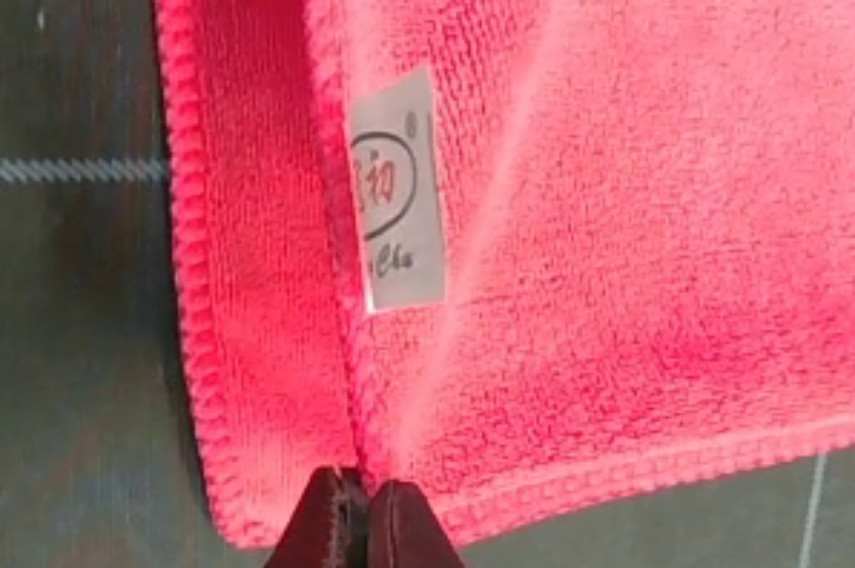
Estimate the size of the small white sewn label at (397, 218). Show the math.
Real size ≈ 3.5 cm
Edges: (388, 87), (404, 307)
Apparent size = √((404 - 388)² + (307 - 87)²) = 221 px
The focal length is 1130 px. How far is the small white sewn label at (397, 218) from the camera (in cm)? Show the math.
Distance = focal length × real size / apparent size = 1130 × 3.5 / 221 = 17.9 cm
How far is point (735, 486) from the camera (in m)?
0.26
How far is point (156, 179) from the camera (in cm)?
18.1
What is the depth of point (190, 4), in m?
0.17
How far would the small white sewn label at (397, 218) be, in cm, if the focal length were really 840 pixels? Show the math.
Distance = focal length × real size / apparent size = 840 × 3.5 / 221 = 13.3 cm
